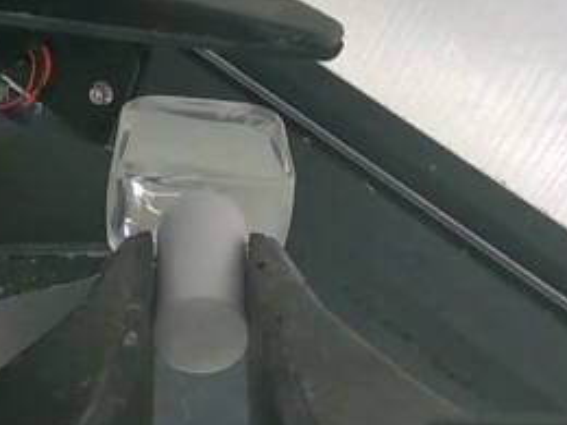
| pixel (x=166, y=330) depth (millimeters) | 127 |
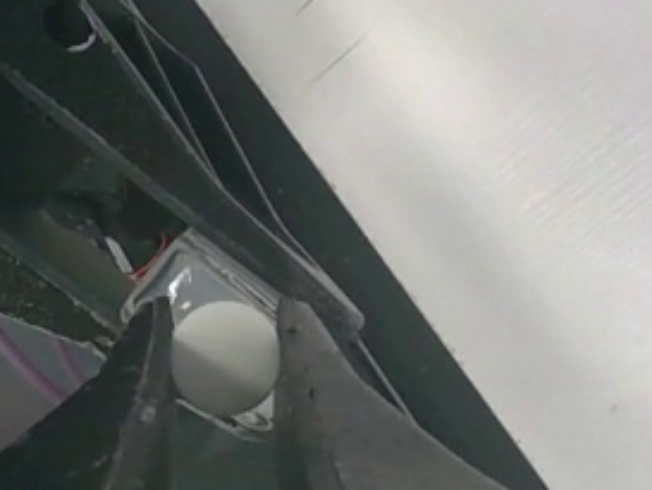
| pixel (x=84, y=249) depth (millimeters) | 178 |
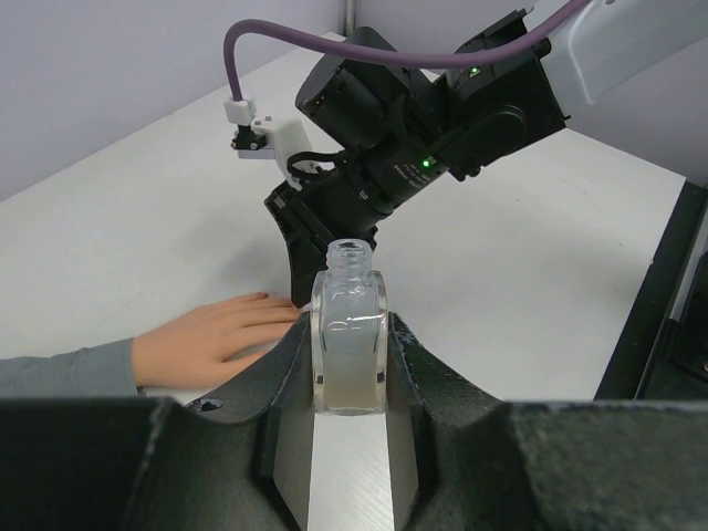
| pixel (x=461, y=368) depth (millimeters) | 440 |
